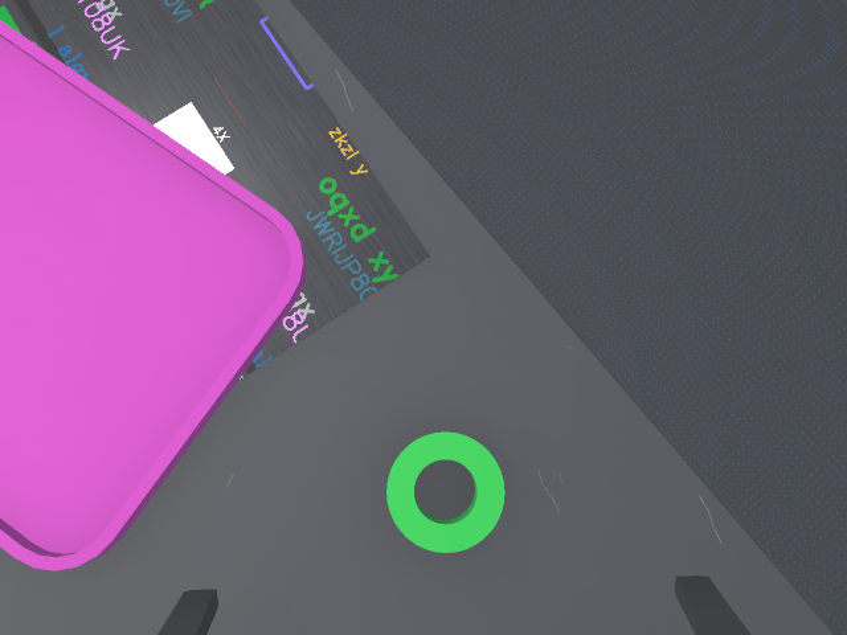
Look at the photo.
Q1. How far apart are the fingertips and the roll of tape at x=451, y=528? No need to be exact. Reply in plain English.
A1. The roll of tape is located 0.20 m from the end effector's fingertips.

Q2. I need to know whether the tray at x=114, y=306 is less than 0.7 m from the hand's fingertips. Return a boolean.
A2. true

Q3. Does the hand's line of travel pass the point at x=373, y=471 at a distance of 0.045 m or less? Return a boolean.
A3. false

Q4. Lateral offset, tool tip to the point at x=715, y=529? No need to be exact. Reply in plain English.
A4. For the fingers to line up with the point at x=715, y=529, the hand should shift 0.15 m right.

